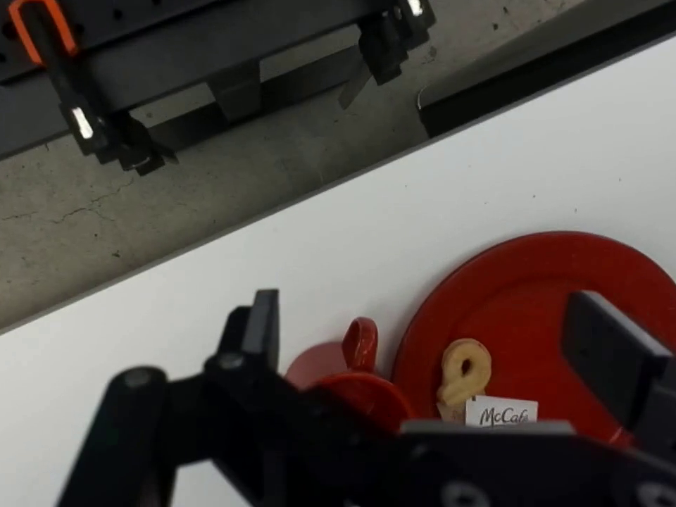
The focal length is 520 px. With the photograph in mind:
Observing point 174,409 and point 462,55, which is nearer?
point 174,409

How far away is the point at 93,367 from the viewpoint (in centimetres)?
38.4

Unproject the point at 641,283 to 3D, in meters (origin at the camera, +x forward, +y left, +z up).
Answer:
(0.423, -0.243, -0.024)

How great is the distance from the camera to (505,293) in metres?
0.413

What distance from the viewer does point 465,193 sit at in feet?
1.329

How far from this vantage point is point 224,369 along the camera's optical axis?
0.110 m

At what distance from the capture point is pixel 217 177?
1294 mm

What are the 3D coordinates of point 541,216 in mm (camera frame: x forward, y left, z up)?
(416, -161, 29)

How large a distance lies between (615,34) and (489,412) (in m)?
0.481

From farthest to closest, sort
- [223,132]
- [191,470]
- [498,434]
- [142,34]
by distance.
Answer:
1. [223,132]
2. [191,470]
3. [142,34]
4. [498,434]

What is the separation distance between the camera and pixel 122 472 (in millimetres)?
81

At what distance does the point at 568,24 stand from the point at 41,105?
2.278 ft

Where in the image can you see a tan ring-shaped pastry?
(462,384)

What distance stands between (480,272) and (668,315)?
0.169m

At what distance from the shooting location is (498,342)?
42.0 centimetres

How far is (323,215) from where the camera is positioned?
0.392 metres

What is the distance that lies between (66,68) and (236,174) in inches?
38.27

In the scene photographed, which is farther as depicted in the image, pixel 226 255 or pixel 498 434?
pixel 226 255
